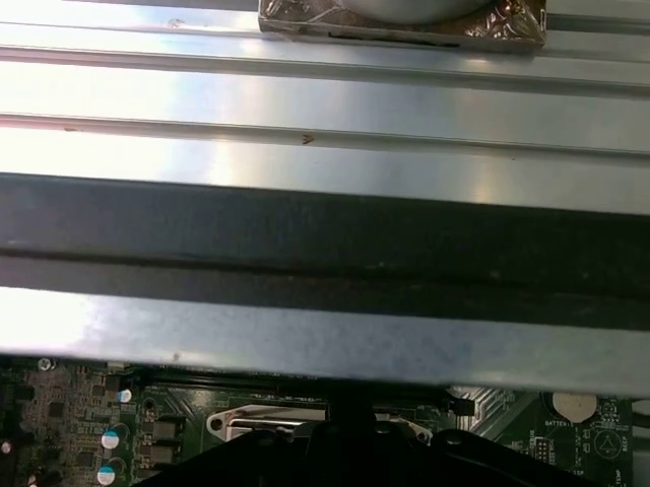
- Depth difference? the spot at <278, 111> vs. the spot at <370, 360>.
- approximately 187 millimeters
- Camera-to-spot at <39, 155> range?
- approximately 223 millimeters
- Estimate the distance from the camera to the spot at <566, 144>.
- approximately 225 millimeters
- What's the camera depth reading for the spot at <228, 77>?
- approximately 230 millimeters
